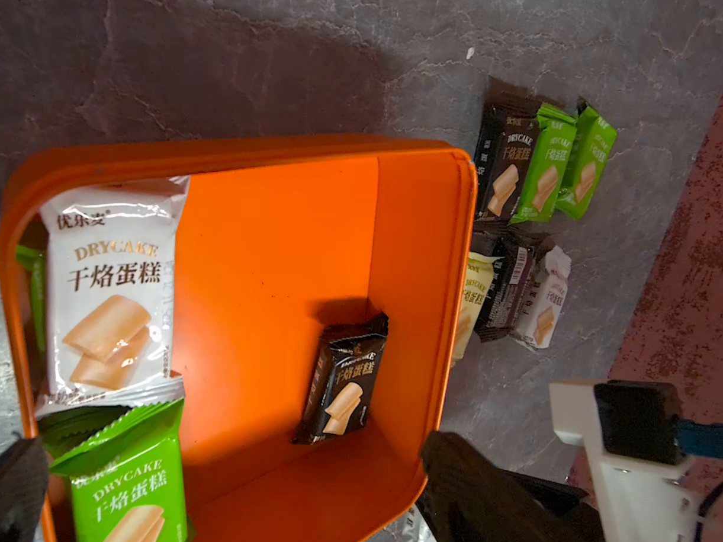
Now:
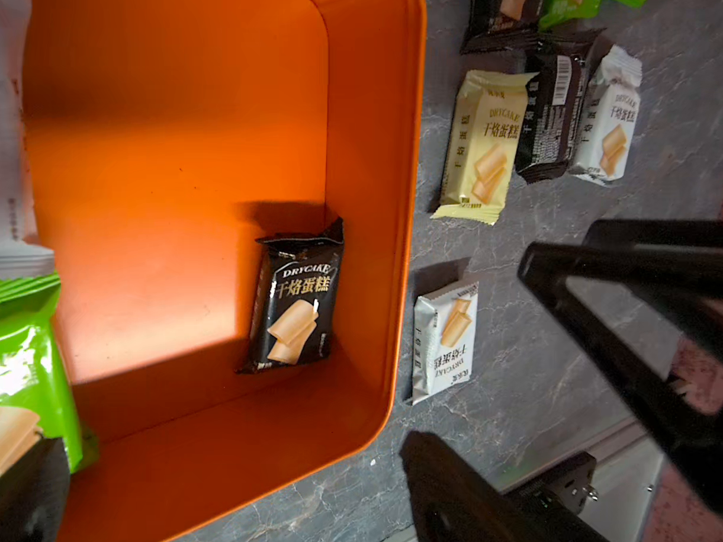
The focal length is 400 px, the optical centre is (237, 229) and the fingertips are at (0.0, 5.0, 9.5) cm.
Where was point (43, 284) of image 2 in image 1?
[175, 402]
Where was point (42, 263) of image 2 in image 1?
[178, 387]
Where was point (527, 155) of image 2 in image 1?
[484, 318]
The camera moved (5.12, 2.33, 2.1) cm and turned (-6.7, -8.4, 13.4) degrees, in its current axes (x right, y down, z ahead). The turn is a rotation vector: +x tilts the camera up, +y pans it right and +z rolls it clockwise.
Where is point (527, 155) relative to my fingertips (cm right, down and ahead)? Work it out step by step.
In image 1: (484, 318)
Lens distortion: small
With the camera's turn undone = (484, 318) rotated by (6.7, 8.4, -13.4) degrees = (580, 205)
Disparity in x = 580 − 527 = 53 px
Pixels from centre = 580 − 237 = 343 px
Depth = (focal length × move right − pixels from centre × move ahead) / disparity = (400 × 5.12 − 343 × 2.1) / 53 = (2048 − 720.3) / 53 = 1327.7 / 53 = 25.1 cm
Right of the camera ≈ 18.2 cm
Down from the camera ≈ -4.3 cm
Offset = (right, down, depth) − fingertips = (18.2, -4.3, 25.1) − (0.0, 5.0, 9.5) = (18.2, -9.3, 15.6) cm
If I closed now, would that point be between the fingertips? no
